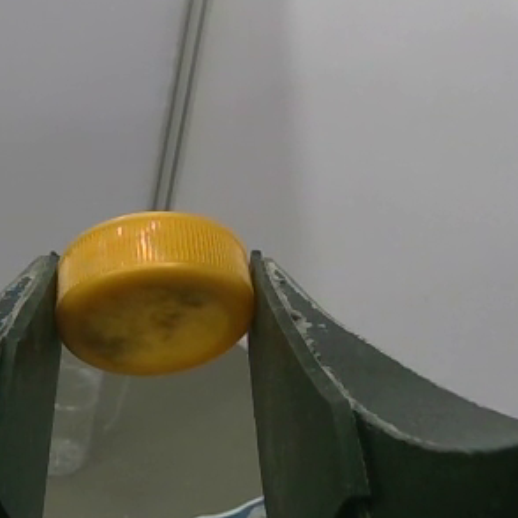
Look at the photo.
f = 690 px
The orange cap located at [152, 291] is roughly 3.6 centimetres across.
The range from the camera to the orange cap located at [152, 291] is 12.1 centimetres.
